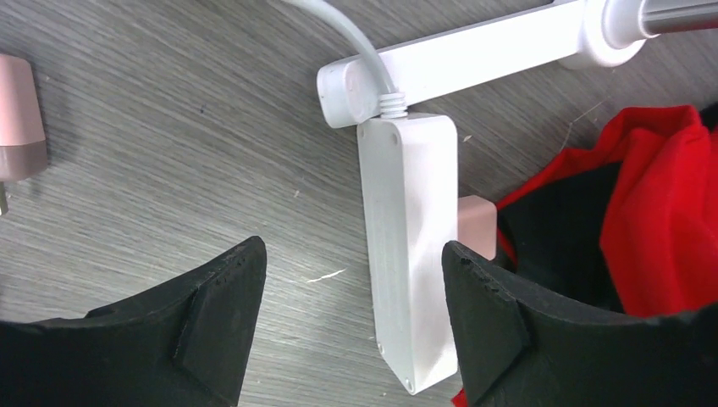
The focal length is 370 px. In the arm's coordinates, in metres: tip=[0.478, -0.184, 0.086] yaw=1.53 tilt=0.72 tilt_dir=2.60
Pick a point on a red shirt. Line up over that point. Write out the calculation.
Red shirt: at (660, 212)
Where the gripper would land: (310, 211)
Error right in the picture ≈ 0.144 m
Error up in the picture ≈ 0.009 m
Picture right, in the arm's axes = (cos(yaw), sin(yaw)) = (cos(1.53), sin(1.53)) = (0.041, 0.999)
Picture up, in the arm's axes = (-sin(yaw), cos(yaw)) = (-0.999, 0.041)
Move = error right × picture right + error up × picture up = 0.144 × (0.041, 0.999) + 0.009 × (-0.999, 0.041) = (-0.003, 0.144) m
Goal = tip + move = (0.478, -0.184) + (-0.003, 0.144) = (0.475, -0.040) m
Distance to move = √((-0.003)² + 0.144²) = 0.144 m
Lined up before the move (within 0.02 m)? 0.144 ≥ 0.02, so no
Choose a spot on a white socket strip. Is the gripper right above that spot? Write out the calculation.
White socket strip: at (406, 254)
Where the gripper would land: (310, 211)
Error right in the picture ≈ 0.034 m
Error up in the picture ≈ -0.012 m
Picture right, in the arm's axes = (cos(yaw), sin(yaw)) = (cos(1.53), sin(1.53)) = (0.041, 0.999)
Picture up, in the arm's axes = (-sin(yaw), cos(yaw)) = (-0.999, 0.041)
Move = error right × picture right + error up × picture up = 0.034 × (0.041, 0.999) + (-0.012) × (-0.999, 0.041) = (0.013, 0.033) m
Goal = tip + move = (0.478, -0.184) + (0.013, 0.033) = (0.491, -0.151) m
Distance to move = √(0.013² + 0.033²) = 0.035 m
Lined up (within 0.02 m)? 0.035 ≥ 0.02, so no
